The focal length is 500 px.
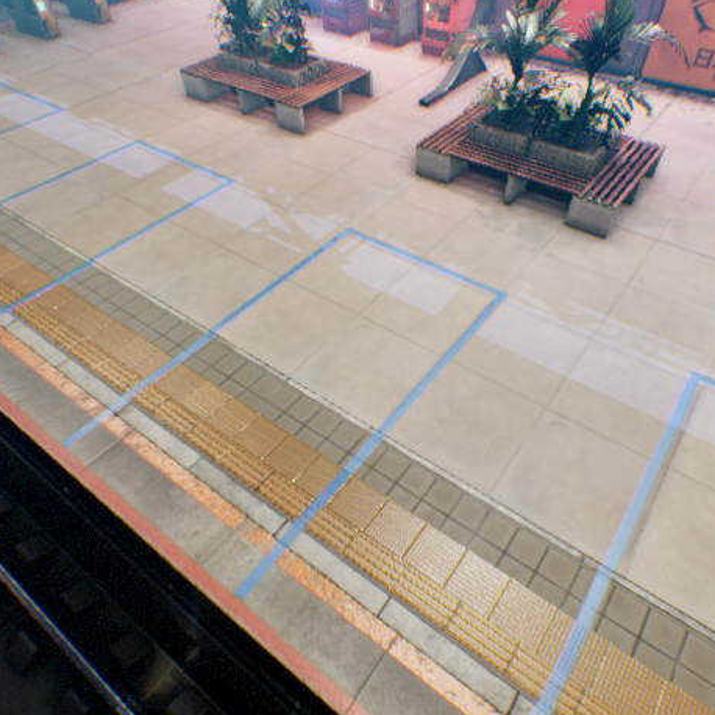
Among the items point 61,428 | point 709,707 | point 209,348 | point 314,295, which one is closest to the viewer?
point 709,707

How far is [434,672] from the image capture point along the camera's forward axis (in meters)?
4.27

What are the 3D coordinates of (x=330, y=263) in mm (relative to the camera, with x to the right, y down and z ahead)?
(-430, -1536, 8457)

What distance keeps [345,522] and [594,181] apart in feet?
23.8

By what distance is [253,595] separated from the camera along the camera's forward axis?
484 cm

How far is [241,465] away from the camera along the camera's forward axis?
584 centimetres

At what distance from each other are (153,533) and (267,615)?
1592 mm

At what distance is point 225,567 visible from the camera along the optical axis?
5.05 m

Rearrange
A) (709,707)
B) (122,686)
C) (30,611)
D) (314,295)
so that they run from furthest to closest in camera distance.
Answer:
(314,295) > (30,611) > (122,686) > (709,707)

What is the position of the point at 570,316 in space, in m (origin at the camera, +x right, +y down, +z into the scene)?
(3.17, -0.59, 7.30)

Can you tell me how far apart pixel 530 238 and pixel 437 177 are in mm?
2409

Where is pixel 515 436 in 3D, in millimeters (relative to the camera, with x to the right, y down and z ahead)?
(1929, 967, 5899)

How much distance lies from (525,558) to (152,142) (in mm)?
11553

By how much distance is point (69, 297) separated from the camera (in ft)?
26.8

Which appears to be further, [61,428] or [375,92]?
[375,92]

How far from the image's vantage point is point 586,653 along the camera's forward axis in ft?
14.0

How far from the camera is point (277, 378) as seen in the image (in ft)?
22.3

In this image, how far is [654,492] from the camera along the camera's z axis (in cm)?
529

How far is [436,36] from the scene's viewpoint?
14631mm

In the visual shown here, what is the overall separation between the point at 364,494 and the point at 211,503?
5.61 ft

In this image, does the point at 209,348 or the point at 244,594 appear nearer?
the point at 244,594

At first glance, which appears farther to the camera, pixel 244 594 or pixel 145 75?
pixel 145 75

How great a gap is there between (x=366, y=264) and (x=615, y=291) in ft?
13.0
